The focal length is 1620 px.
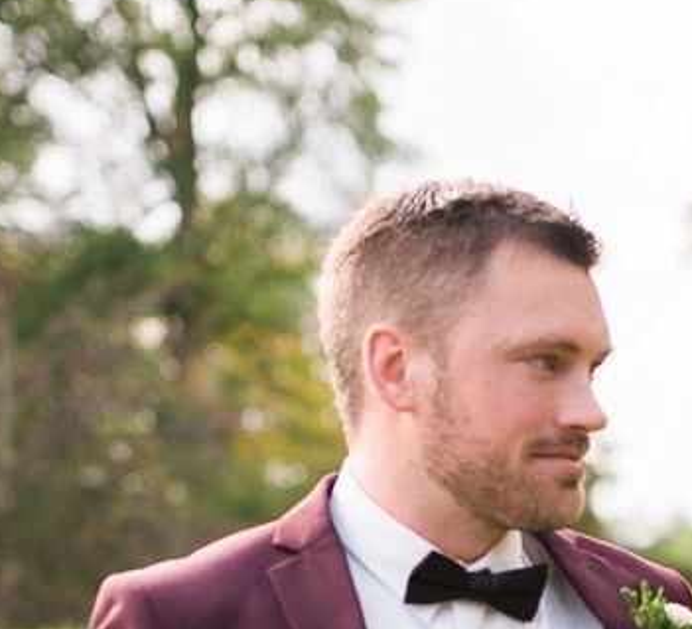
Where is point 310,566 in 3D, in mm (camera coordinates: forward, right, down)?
(1861, -41, 291)

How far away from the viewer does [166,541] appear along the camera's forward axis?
56.9ft

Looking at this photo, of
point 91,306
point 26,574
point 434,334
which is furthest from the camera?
point 91,306

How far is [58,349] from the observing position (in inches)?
711

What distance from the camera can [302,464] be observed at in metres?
21.6

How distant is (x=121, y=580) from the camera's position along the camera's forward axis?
1.82 meters

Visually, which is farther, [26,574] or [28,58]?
[28,58]

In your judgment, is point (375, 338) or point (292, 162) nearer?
point (375, 338)

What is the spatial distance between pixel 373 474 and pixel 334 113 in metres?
20.8

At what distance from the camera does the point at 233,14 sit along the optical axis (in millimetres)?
22581

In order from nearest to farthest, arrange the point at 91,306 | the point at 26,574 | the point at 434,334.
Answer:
the point at 434,334 < the point at 26,574 < the point at 91,306

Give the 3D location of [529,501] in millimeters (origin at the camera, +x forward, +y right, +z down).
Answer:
(1820, 208, 212)

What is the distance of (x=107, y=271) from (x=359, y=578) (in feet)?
66.8

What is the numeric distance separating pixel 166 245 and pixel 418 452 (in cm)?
2051

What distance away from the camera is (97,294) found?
67.7ft

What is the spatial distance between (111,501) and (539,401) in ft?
53.0

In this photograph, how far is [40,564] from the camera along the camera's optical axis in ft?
55.5

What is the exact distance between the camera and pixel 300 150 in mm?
22446

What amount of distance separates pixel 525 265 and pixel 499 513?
0.94ft

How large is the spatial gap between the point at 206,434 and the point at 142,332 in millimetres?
3923

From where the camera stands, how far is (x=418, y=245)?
1.90 m

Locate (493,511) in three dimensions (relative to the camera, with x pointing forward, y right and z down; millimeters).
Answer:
(1845, 170, 226)
